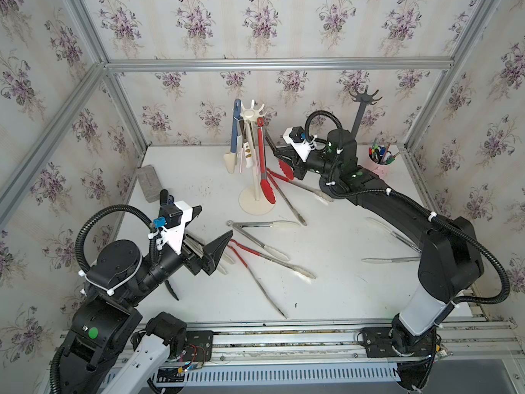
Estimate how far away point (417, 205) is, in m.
0.538
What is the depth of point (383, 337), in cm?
75.6
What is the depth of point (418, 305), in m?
0.585
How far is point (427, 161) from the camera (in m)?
1.185
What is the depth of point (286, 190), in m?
1.085
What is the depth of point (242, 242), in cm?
94.1
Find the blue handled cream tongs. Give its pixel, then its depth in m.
(228, 160), 0.867 m
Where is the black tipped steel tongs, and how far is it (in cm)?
(168, 284), 82.6 cm
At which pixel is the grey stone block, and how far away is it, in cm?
(151, 186), 105.1 cm
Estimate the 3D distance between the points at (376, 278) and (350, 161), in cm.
44.3
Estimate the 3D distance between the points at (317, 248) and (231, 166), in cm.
39.1
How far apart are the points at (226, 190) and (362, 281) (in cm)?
57.0
